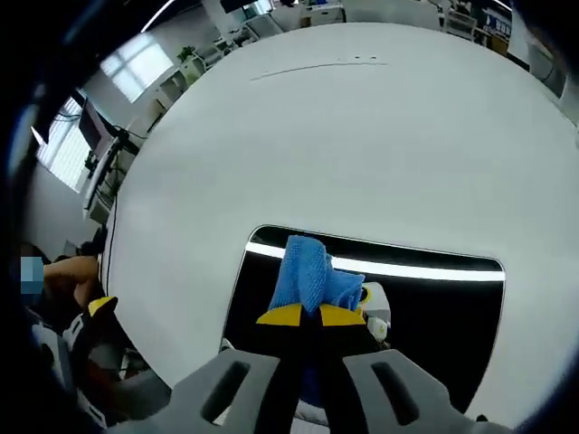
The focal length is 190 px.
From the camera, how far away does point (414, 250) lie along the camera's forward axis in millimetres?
121

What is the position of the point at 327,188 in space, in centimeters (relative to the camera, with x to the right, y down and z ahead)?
(2.5, -2.7, 16.1)

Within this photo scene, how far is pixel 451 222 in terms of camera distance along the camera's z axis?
11.9 cm

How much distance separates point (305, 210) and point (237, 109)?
23.0 centimetres

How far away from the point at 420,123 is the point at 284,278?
208mm

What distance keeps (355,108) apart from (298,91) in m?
0.098

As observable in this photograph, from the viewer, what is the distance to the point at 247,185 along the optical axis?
7.45 inches

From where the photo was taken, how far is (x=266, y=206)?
0.566 ft

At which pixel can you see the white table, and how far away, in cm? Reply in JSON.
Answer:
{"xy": [362, 136], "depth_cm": 17.3}

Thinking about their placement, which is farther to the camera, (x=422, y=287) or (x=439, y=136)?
(x=439, y=136)

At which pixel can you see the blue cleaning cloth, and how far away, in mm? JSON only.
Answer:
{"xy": [308, 272], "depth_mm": 107}

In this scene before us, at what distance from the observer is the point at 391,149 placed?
15.9 centimetres

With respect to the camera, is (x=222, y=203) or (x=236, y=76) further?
(x=236, y=76)

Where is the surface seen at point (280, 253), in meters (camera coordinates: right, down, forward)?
(-0.015, 0.027, 0.150)

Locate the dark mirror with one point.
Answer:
(452, 307)

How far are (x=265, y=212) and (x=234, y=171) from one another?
0.237 ft

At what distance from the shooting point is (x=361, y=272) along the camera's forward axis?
127mm

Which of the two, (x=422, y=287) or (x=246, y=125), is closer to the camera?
(x=422, y=287)

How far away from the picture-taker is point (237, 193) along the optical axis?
0.622 feet

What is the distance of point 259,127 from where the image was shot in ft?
0.730
